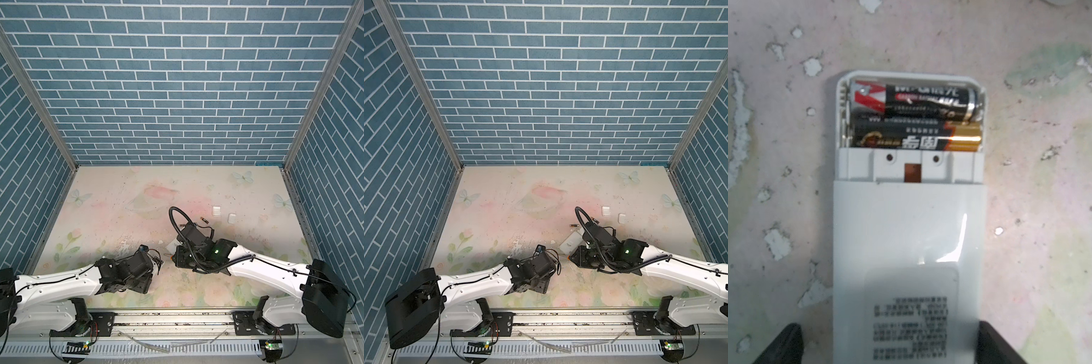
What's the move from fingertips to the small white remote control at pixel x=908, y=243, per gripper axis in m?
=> 0.008 m right, 0.038 m up and 0.004 m forward
